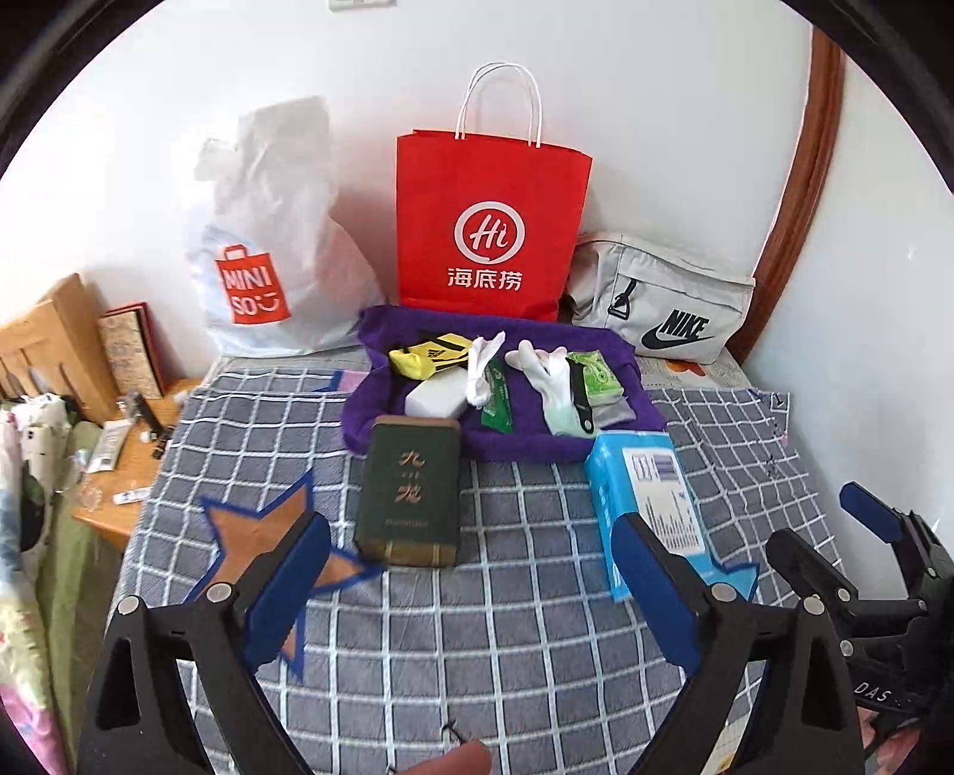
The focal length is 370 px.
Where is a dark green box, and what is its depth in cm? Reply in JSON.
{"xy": [412, 495], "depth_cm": 26.9}
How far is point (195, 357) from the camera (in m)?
0.613
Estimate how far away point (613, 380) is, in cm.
41.5
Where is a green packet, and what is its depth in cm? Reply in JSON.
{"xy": [498, 403], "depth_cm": 39.3}
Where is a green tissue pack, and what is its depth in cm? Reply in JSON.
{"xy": [600, 379], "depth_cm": 41.3}
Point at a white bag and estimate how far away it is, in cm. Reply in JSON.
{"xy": [269, 251], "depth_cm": 30.4}
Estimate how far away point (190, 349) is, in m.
0.595
